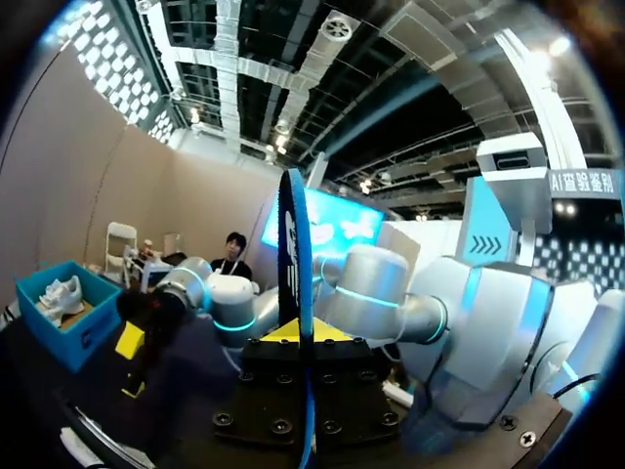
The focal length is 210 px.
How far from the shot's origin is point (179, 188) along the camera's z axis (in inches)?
81.51

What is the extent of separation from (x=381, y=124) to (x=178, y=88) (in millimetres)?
6370

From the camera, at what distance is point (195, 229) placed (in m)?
2.086

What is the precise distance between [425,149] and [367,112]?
7.444 ft

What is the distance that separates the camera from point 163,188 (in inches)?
80.04

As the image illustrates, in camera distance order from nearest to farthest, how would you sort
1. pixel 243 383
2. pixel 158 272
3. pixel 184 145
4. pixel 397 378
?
pixel 243 383 < pixel 158 272 < pixel 397 378 < pixel 184 145

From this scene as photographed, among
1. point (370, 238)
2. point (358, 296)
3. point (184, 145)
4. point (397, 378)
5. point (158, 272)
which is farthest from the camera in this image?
point (184, 145)

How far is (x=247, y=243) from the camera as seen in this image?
214.5cm

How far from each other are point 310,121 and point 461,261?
21.711 ft

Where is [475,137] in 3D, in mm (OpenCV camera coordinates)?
(4682, -2916, 3943)

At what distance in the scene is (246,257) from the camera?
84.13 inches

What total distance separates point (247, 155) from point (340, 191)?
4.041 m

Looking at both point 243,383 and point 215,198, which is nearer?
point 243,383

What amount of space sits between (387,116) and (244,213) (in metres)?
4.784

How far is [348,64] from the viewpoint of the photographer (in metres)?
3.492

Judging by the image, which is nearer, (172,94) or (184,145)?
(172,94)

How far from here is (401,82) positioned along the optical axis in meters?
3.426

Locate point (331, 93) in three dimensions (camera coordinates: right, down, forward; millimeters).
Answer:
(563, -3967, 4579)

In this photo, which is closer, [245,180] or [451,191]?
[245,180]

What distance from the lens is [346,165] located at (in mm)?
7491

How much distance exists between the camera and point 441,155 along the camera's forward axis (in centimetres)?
497.2

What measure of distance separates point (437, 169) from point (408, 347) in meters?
7.072

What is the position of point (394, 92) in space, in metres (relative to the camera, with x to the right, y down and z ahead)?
(2.024, -3.580, 3.791)
